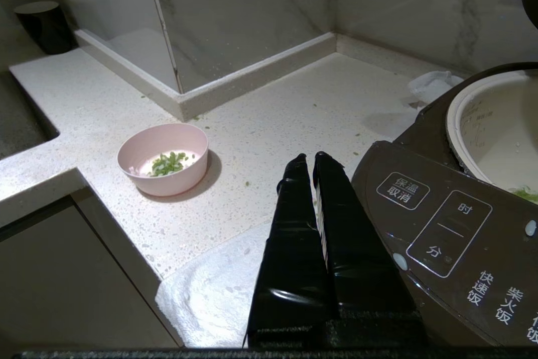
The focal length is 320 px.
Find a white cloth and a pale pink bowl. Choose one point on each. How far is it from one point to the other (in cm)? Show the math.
White cloth: pixel (203, 297), depth: about 32.6 cm
Pale pink bowl: pixel (165, 138), depth: about 48.1 cm
Gap across the image: about 20.9 cm
Depth gap = 48.1 - 32.6 = 15.5 cm
Total distance = sqrt(gap across the image^2 + depth gap^2) = sqrt(20.9^2 + 15.5^2) = 26.0 cm
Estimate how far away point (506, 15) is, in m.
0.501
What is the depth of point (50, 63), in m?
0.730
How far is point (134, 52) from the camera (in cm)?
58.3
